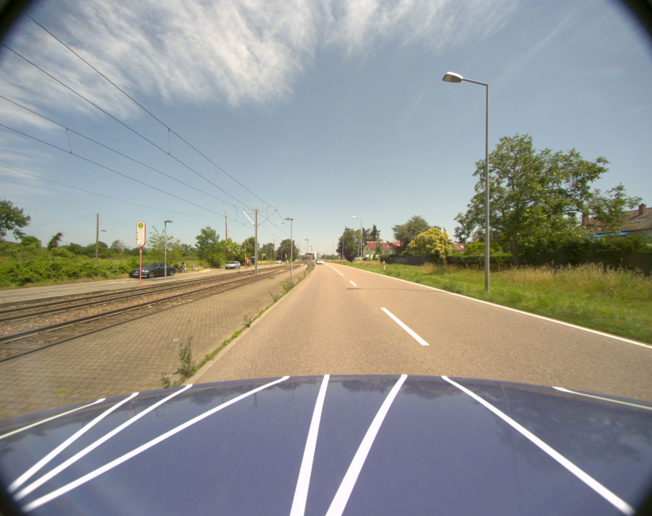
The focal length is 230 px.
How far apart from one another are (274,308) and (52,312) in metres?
8.02

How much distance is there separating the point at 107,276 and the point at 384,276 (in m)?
23.4

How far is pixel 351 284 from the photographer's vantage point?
1433 cm

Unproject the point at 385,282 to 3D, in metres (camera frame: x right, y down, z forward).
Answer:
(3.82, 1.43, 15.05)

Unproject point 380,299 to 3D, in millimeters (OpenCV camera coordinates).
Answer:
(2111, 1527, 9034)

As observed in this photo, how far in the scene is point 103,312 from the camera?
790 centimetres

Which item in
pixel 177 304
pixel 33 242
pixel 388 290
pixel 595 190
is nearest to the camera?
pixel 177 304

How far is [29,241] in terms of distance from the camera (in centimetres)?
4461

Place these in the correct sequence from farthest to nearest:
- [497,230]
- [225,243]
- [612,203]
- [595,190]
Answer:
[225,243]
[497,230]
[595,190]
[612,203]

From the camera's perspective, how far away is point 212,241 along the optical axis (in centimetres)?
4048

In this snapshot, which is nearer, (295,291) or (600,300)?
(600,300)

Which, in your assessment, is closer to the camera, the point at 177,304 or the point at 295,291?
the point at 177,304

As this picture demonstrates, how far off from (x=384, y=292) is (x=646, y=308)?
7683mm

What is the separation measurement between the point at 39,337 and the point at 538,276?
57.2ft

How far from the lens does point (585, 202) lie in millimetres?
16154

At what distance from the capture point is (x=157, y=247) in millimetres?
26204

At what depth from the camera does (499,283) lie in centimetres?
1225

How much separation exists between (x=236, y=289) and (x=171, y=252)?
735 inches

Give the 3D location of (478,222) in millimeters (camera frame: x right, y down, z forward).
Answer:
(12734, -3213, 19244)

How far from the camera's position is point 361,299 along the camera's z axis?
9.11 metres

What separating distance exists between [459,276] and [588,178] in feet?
32.5

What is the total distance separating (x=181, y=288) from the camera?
13609mm

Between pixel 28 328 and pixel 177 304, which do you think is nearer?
pixel 28 328
